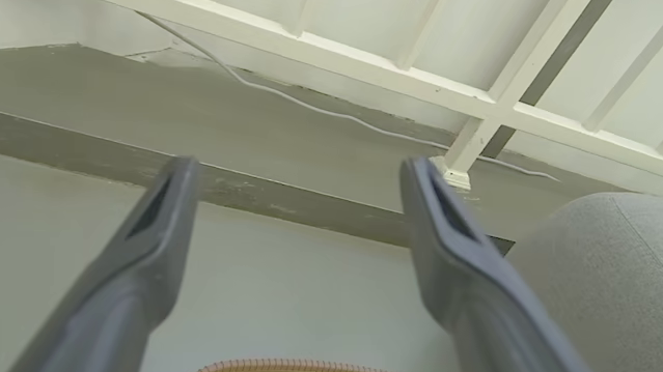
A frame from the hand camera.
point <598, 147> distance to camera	1.02 meters
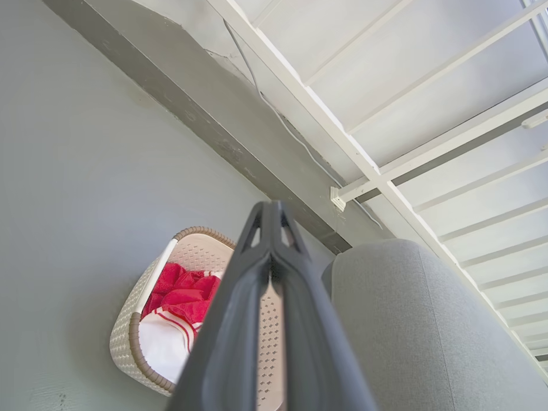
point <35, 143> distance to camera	0.45 meters
